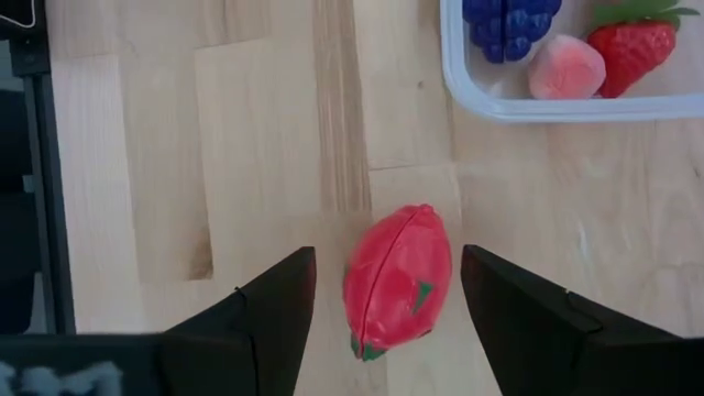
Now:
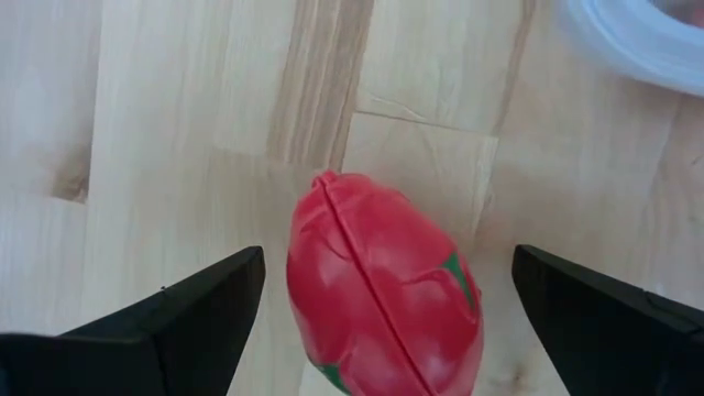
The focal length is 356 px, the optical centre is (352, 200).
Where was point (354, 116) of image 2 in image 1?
[370, 173]
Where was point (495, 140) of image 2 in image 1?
[455, 164]
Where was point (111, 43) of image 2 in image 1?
[210, 172]
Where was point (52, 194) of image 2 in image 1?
[189, 278]
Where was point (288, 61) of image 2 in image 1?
[322, 153]
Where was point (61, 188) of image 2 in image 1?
[194, 273]
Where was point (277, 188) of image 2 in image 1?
[335, 229]
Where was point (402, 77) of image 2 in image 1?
[390, 144]
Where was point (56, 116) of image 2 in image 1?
[182, 226]
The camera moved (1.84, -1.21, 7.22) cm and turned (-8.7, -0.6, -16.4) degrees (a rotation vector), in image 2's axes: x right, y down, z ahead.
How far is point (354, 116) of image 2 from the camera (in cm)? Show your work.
Same point in image 1: (370, 173)
Lens distortion: small
Without the rotation = (370, 173) rotated by (8.7, 0.6, 16.4) degrees = (389, 125)
Disparity in x = 389 − 354 = 35 px
Pixels from centre = 389 − 352 = 37 px
Depth = (focal length × move right − pixels from centre × move ahead) ÷ disparity = (356 × 1.84 − 37 × 7.22) ÷ 35 = (655.04 − 267.14) ÷ 35 = 387.9 ÷ 35 = 11.1 cm
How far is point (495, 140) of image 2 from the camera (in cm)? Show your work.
Same point in image 1: (455, 164)
Lens distortion: small
Without the rotation = (455, 164) rotated by (8.7, 0.6, 16.4) degrees = (475, 141)
Disparity in x = 475 − 495 = -20 px
Pixels from centre = 475 − 352 = 123 px
Depth = (focal length × move right − pixels from centre × move ahead) ÷ disparity = (356 × 1.84 − 123 × 7.22) ÷ (-20) = (655.04 − 888.06) ÷ (-20) = -233.02 ÷ (-20) = 11.7 cm
